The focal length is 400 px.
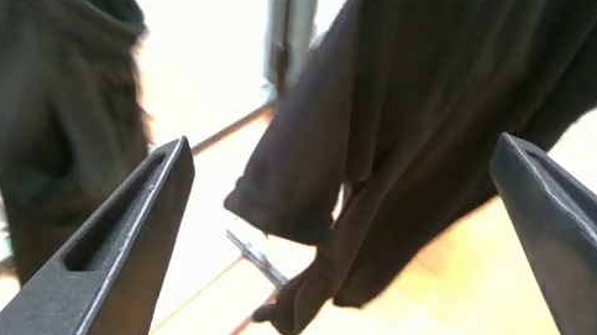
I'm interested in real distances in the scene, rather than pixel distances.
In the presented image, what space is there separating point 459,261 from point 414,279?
0.18 meters

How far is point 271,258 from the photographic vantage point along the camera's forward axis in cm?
124.6

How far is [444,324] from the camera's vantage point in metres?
1.19

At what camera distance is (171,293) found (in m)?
1.15

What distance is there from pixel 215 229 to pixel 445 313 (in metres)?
0.76

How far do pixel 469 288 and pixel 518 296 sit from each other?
165 millimetres

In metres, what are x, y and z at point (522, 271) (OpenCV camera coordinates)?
(0.753, 0.350, 1.314)

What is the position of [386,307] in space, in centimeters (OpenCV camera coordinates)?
(26.6, 42.2, 120.3)

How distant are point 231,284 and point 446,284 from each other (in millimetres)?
677

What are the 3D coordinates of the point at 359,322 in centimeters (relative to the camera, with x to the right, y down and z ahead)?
(17.8, 45.3, 117.0)

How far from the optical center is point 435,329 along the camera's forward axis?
1.17 m

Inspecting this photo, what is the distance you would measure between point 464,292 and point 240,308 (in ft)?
2.30

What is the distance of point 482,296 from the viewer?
125.3 cm

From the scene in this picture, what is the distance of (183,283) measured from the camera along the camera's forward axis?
1.18m

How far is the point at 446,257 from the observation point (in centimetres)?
133.0

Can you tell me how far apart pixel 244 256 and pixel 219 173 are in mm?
338

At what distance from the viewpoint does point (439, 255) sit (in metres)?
1.33

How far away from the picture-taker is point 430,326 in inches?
46.38
